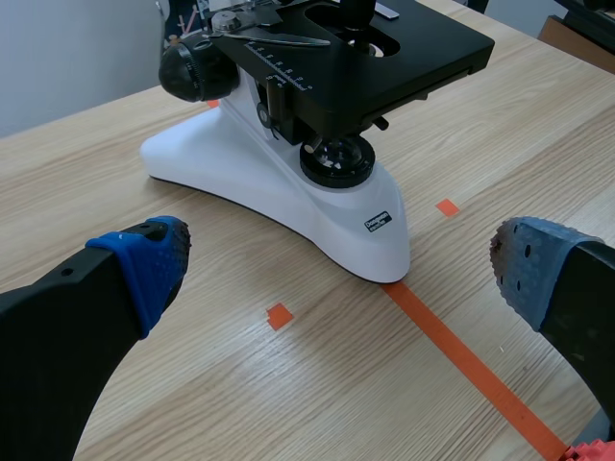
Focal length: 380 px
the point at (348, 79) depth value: 21.1 cm
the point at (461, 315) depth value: 32.2 cm
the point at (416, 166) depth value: 43.5 cm
